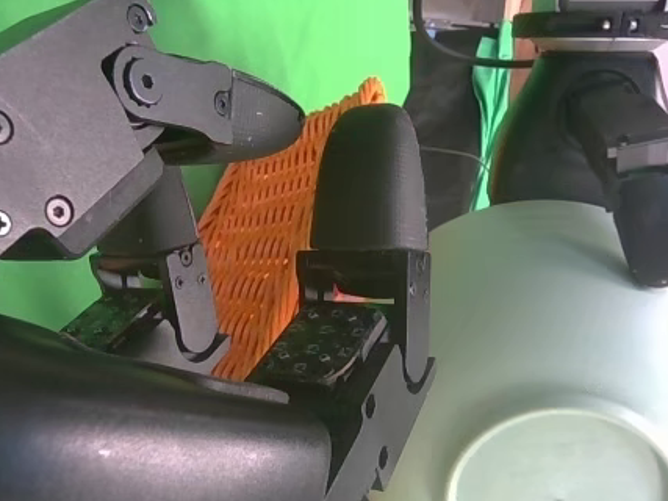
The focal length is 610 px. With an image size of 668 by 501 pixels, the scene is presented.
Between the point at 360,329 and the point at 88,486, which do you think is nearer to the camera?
the point at 88,486

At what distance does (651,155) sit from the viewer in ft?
0.738

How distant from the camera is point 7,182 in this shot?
0.302 ft

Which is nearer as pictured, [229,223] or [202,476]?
[202,476]

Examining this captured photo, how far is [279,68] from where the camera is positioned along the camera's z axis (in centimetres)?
45.0

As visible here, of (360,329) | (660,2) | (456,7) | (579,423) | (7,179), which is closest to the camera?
(7,179)

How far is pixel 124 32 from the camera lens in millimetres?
111

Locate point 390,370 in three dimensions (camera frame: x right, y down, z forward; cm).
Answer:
(1.3, 2.8, 14.2)

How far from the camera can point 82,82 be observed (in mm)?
102

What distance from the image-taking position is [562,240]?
9.75 inches

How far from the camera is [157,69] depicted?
0.383 ft

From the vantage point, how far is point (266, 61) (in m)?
0.428

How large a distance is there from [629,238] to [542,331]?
4.9 cm

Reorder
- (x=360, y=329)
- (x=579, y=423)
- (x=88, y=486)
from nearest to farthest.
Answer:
(x=88, y=486)
(x=360, y=329)
(x=579, y=423)

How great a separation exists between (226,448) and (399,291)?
7.9 cm

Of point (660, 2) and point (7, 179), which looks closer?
point (7, 179)

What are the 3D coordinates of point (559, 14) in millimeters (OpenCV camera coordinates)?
(97, -101, 264)

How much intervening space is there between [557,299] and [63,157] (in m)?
0.186

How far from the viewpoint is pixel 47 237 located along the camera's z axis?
10.1cm

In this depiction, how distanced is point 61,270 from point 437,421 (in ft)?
0.542

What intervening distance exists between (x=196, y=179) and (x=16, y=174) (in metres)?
0.258

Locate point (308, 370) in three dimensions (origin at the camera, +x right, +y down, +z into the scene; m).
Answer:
(-0.006, 0.027, 0.136)
